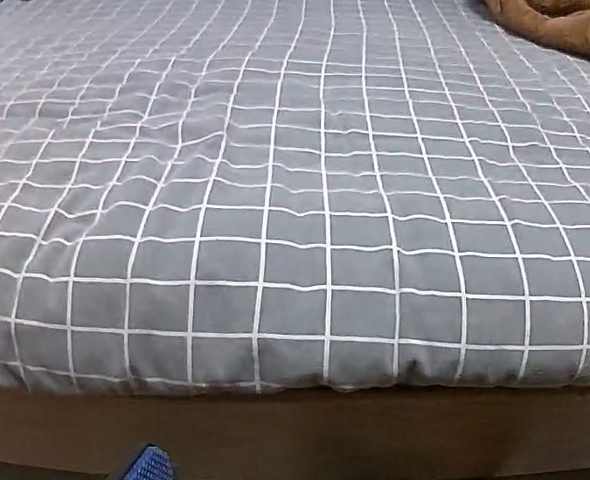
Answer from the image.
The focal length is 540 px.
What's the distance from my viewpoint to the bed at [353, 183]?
About 46.7 centimeters

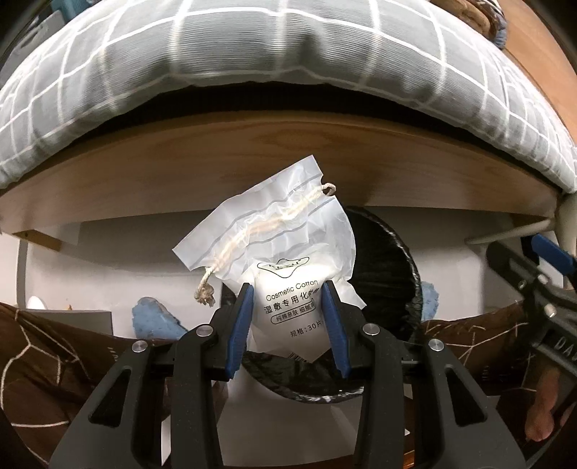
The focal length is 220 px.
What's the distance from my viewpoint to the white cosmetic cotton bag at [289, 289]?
About 11.2 centimeters

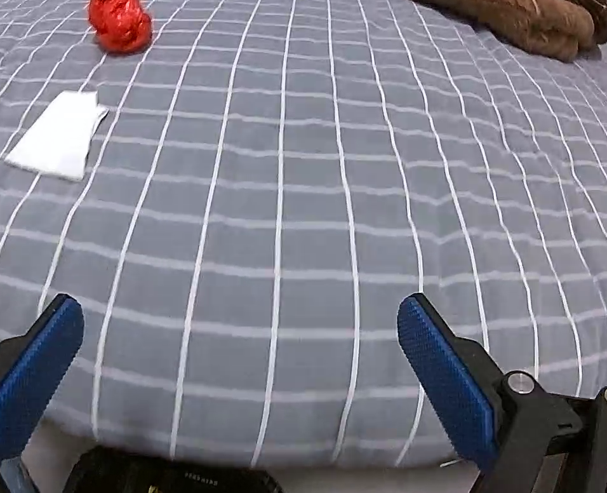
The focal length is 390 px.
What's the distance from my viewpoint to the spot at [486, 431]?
About 6.8 centimeters

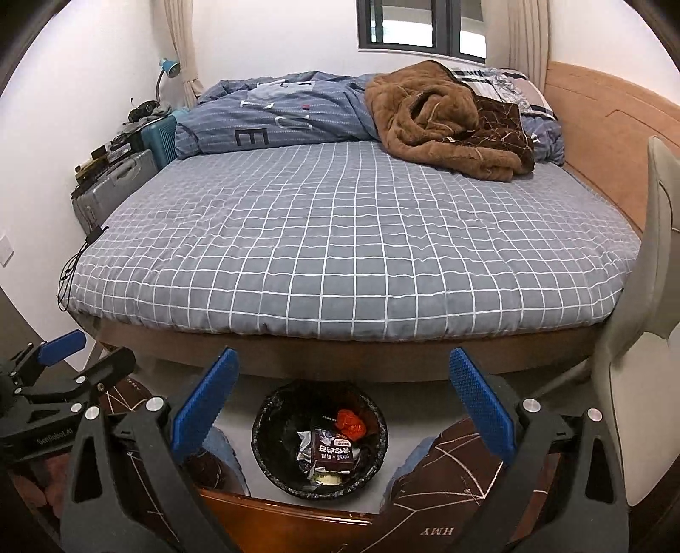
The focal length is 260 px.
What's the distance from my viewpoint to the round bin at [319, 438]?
About 54.5 centimeters

